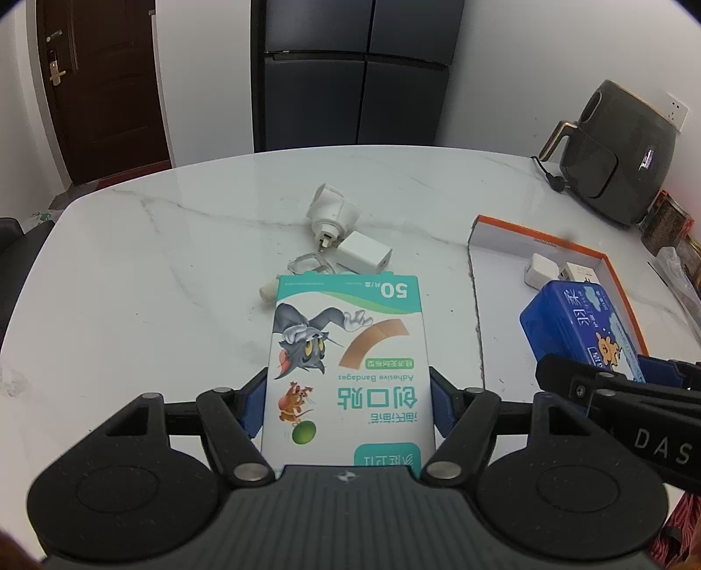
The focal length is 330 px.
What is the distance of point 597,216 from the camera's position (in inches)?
22.16

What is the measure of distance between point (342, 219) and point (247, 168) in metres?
0.24

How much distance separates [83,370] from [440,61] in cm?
157.0

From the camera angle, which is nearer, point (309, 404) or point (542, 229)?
point (309, 404)

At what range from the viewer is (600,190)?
1.700 feet

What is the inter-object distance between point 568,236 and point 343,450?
0.57 metres

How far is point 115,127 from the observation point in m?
1.48

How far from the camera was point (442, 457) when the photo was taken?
64mm

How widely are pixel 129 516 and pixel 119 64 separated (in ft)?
7.44

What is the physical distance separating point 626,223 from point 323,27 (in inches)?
46.15

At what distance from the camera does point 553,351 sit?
13.9 centimetres

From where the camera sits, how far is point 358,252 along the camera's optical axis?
1.150 feet

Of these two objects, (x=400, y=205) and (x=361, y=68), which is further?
(x=361, y=68)

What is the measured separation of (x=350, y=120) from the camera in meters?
1.25

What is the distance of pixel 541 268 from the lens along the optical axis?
1.190 ft

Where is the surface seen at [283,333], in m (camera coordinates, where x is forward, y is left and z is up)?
(0.136, 0.028, -0.014)

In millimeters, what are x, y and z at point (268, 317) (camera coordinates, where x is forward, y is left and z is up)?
(317, 80, -17)

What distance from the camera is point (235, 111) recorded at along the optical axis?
1.05m

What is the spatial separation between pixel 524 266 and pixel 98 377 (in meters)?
0.53

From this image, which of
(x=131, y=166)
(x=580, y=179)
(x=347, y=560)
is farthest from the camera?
(x=131, y=166)

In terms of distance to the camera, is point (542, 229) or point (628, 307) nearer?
point (628, 307)

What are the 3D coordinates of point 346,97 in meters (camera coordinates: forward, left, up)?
(1.161, 0.014, 0.827)

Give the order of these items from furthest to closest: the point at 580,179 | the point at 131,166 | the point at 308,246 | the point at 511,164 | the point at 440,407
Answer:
the point at 131,166, the point at 511,164, the point at 580,179, the point at 308,246, the point at 440,407
